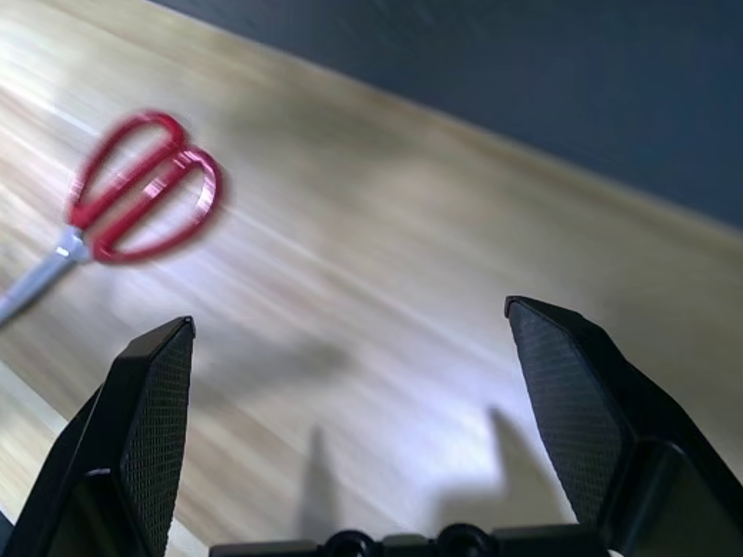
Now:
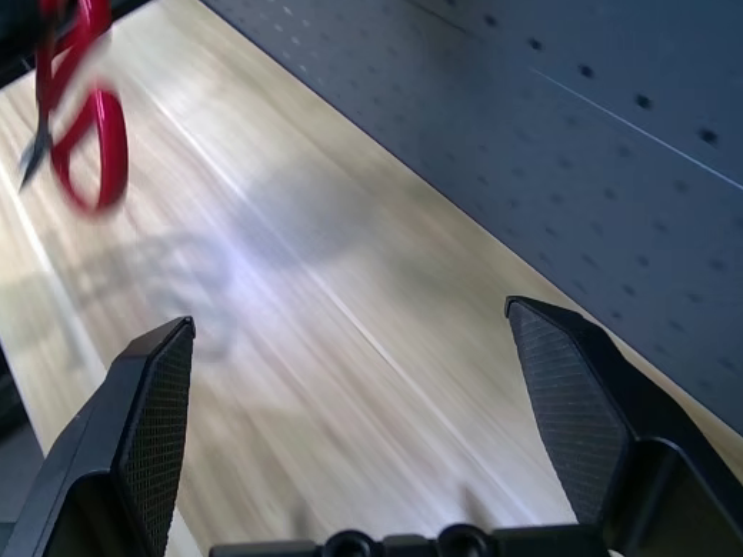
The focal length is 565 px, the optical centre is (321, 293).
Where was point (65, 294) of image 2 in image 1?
out of view
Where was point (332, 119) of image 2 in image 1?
out of view
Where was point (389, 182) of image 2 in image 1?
[193, 40]
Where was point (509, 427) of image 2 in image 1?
[368, 230]
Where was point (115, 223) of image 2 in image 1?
out of view
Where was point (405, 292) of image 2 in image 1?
[236, 141]
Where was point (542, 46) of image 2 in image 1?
out of view
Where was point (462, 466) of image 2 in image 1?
[332, 282]
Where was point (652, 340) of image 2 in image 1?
[474, 95]
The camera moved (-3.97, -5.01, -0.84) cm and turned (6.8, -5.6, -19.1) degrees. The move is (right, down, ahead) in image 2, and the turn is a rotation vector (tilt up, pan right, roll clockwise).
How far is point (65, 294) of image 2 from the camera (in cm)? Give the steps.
In image 1: out of view, so can't triangulate
Estimated depth ≈ 36.0 cm
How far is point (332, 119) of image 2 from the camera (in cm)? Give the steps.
In image 1: out of view, so can't triangulate
Estimated depth ≈ 39.8 cm
